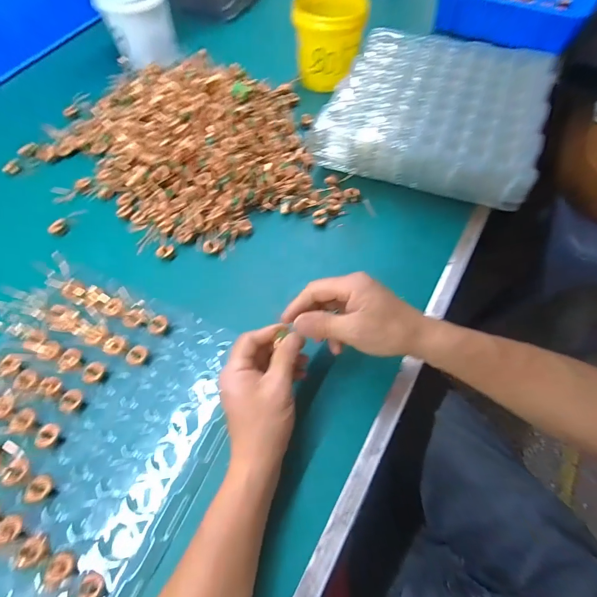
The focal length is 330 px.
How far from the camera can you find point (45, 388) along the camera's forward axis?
35.9 centimetres

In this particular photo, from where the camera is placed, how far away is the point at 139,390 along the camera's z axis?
369mm

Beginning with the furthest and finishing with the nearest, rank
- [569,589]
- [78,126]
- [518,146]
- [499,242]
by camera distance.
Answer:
1. [499,242]
2. [78,126]
3. [518,146]
4. [569,589]

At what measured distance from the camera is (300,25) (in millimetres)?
562

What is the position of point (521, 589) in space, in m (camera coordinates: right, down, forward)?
(0.233, 0.303, 0.348)

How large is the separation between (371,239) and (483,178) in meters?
0.149

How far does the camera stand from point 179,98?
53.7 centimetres

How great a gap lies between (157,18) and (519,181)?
68.1 centimetres

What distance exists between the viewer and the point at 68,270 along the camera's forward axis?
42.9cm

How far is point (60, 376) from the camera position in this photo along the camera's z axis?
1.208 ft

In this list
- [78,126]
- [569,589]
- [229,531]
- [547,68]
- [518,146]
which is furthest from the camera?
[78,126]

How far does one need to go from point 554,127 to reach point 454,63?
521mm

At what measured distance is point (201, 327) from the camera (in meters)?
0.403

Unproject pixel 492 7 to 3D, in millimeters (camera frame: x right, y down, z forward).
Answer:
(377, -566, 648)

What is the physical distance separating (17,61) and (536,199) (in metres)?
1.217

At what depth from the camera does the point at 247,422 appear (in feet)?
0.958

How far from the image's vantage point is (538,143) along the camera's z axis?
0.425m

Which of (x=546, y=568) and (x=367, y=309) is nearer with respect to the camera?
(x=367, y=309)

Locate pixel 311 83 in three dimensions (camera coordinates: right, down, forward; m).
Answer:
(0.024, -0.390, 0.607)

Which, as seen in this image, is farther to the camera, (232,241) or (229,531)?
(232,241)

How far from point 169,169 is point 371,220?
0.303m

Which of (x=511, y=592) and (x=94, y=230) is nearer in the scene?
(x=511, y=592)

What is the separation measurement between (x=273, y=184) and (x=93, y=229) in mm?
260
